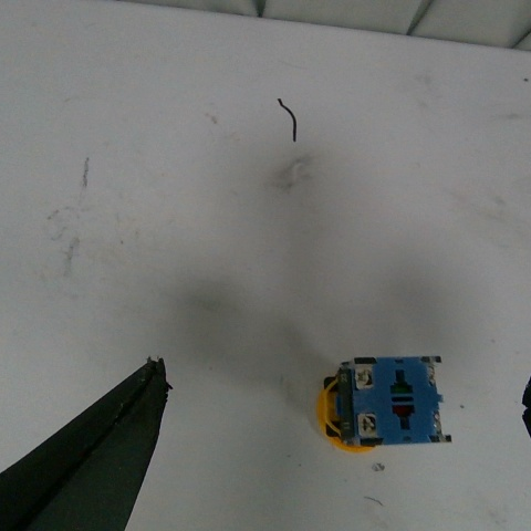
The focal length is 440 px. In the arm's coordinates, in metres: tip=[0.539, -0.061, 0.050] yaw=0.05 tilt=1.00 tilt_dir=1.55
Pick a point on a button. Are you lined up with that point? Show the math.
Button: at (389, 401)
Spot straight below the gripper: (283, 431)
Error right in the picture ≈ 0.029 m
Error up in the picture ≈ 0.003 m
Picture right, in the arm's axes = (cos(yaw), sin(yaw)) = (cos(0.05), sin(0.05)) = (0.999, 0.050)
Picture up, in the arm's axes = (-sin(yaw), cos(yaw)) = (-0.050, 0.999)
Move = error right * picture right + error up * picture up = 0.029 * (0.999, 0.050) + 0.003 * (-0.050, 0.999) = (0.029, 0.004) m
Target = tip + move = (0.539, -0.061) + (0.029, 0.004) = (0.568, -0.057) m
Length of the move = sqrt(0.029^2 + 0.004^2) = 0.029 m
Lined up (within 0.02 m)? 0.029 >= 0.02, so no
